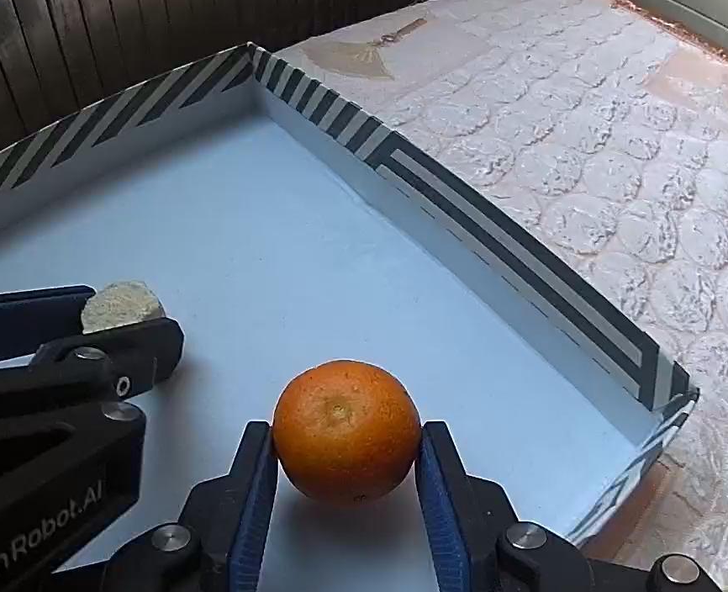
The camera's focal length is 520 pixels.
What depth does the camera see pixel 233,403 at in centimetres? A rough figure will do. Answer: 15 centimetres
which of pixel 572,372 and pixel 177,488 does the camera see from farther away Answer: pixel 572,372
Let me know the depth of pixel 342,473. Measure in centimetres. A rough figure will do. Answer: 11 centimetres
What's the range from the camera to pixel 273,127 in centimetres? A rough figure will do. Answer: 23 centimetres
